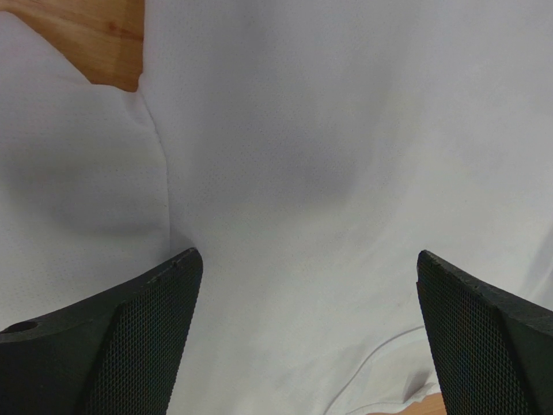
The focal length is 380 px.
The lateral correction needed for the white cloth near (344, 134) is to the right.
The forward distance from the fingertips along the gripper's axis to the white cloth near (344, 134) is 5 cm.
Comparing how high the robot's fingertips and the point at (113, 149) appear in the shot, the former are lower.
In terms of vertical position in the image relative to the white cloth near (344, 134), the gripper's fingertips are further down.
